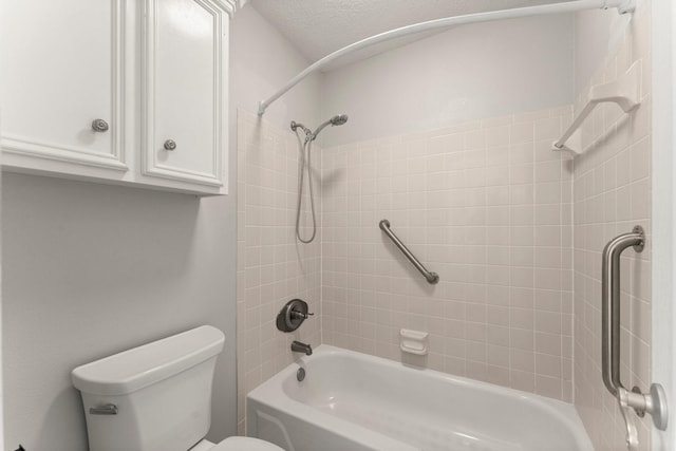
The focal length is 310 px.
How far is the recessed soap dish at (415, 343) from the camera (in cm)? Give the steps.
Opposite edges: (399, 342), (427, 342)
Physical size ~ 16.0 cm
Size in pixels = 427 - 399 = 28 px
Distance from the camera = focal length * physical size / size in pixels = 310 * 16.0 / 28 = 177.1 cm
